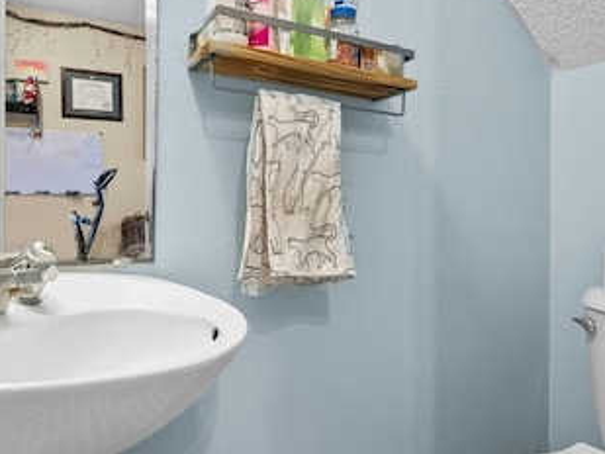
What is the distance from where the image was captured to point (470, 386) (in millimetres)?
1354

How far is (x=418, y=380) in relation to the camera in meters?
1.28

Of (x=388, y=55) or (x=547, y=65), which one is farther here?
(x=547, y=65)

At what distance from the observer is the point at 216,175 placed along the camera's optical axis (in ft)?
3.40

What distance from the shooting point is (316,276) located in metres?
1.01

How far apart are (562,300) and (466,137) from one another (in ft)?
1.82

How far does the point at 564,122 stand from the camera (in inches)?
57.2

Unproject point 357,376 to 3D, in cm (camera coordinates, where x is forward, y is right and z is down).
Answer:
(120, 13, 34)

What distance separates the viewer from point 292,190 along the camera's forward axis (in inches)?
39.5

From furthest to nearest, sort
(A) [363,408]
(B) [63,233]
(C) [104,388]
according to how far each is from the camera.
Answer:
(A) [363,408] > (B) [63,233] > (C) [104,388]

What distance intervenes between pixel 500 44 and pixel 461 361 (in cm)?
84

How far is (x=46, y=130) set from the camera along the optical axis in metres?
0.93

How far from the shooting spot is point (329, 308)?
1157 millimetres

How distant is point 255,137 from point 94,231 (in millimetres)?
327

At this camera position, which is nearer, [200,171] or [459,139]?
[200,171]

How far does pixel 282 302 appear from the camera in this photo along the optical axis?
111 centimetres

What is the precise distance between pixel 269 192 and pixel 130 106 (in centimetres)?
29

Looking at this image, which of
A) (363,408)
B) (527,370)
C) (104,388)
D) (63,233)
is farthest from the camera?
(527,370)

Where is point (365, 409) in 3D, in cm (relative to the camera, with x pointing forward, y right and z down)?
(121, 15, 42)

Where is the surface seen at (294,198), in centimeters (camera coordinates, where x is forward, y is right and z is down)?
(100, -1, -5)

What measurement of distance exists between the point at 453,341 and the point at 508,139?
556mm

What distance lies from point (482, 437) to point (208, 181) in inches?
38.6

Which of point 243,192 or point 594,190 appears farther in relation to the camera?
point 594,190
